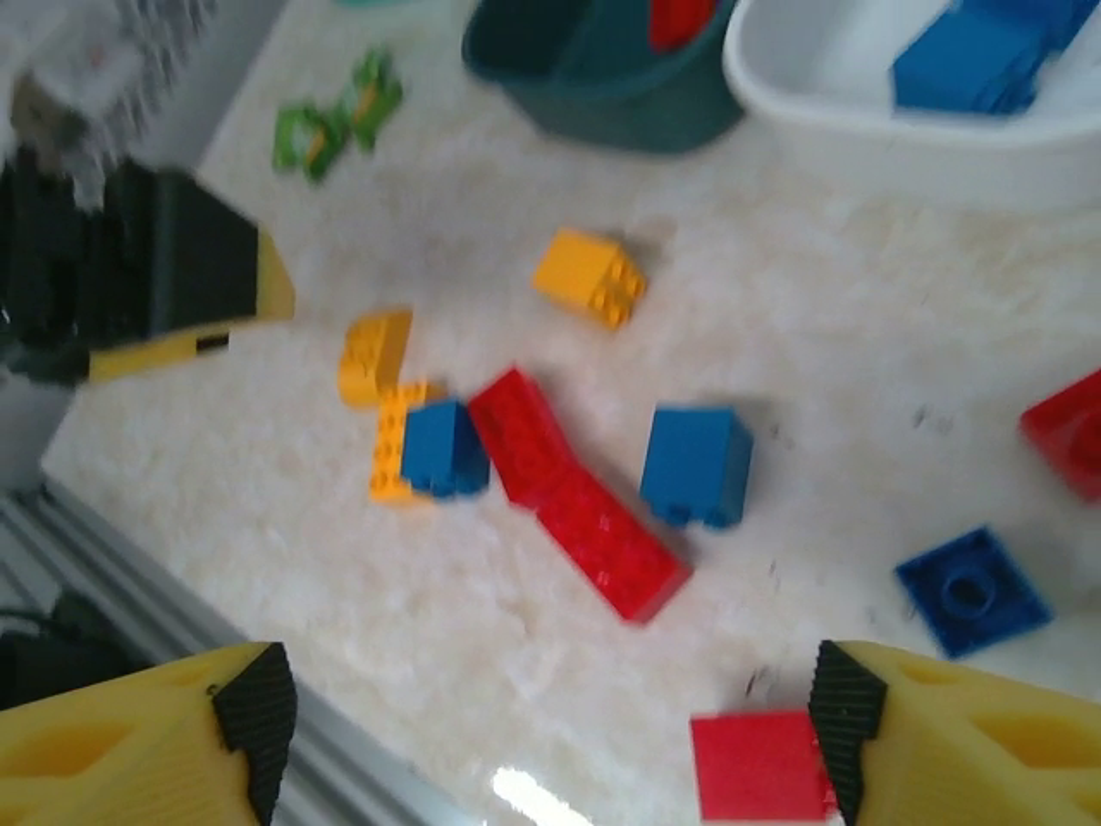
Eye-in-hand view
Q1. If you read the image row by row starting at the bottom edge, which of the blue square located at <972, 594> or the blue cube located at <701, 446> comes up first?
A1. The blue square.

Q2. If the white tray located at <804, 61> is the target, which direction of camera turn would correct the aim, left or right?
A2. Right.

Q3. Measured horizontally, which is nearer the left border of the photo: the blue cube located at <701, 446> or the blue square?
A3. The blue cube.

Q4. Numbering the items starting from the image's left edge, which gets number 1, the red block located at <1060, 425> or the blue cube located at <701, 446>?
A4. The blue cube.

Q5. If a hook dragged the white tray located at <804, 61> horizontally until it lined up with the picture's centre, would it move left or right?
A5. Left.

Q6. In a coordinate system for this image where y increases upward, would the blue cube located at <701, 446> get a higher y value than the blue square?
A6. Yes.

